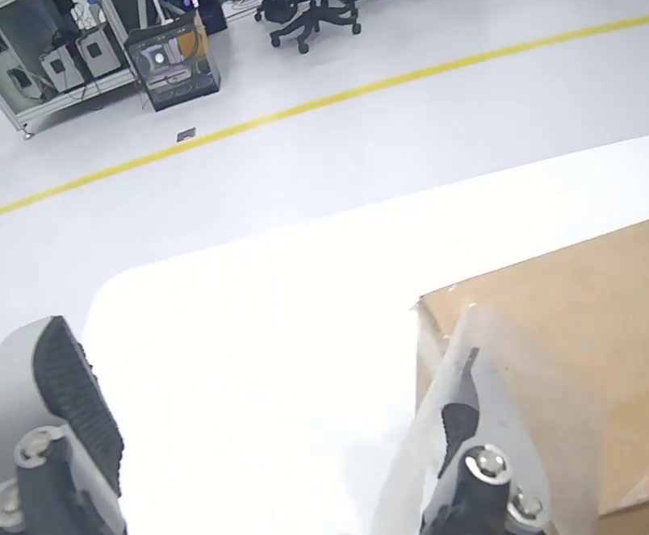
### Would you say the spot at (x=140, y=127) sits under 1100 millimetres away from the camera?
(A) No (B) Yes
(A)

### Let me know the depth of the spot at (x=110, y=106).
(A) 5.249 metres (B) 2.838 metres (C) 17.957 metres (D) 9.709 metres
(B)

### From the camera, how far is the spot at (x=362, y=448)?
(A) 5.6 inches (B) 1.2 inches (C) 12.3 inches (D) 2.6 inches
(C)

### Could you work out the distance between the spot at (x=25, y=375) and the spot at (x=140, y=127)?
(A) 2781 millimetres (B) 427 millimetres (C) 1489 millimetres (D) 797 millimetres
(A)

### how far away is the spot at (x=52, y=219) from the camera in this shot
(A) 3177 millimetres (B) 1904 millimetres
(B)

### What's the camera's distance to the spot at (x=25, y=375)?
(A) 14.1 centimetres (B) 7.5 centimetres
(B)

